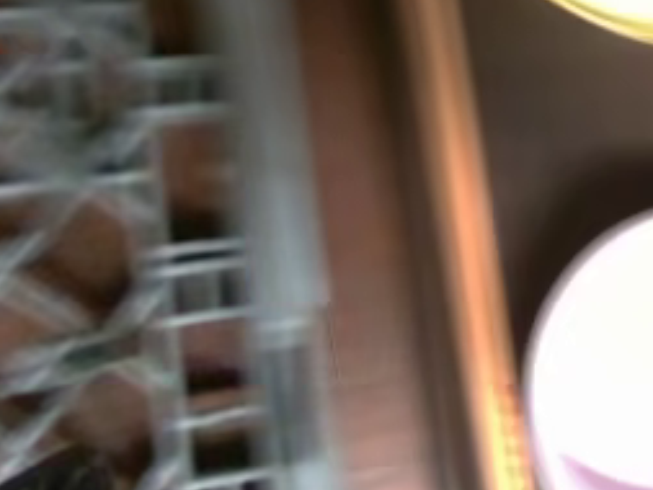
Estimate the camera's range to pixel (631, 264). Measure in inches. roughly 10.1 in
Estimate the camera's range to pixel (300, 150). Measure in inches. roughly 11.6 in
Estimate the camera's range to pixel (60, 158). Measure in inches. roughly 11.1 in
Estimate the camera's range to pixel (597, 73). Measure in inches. roughly 11.8 in
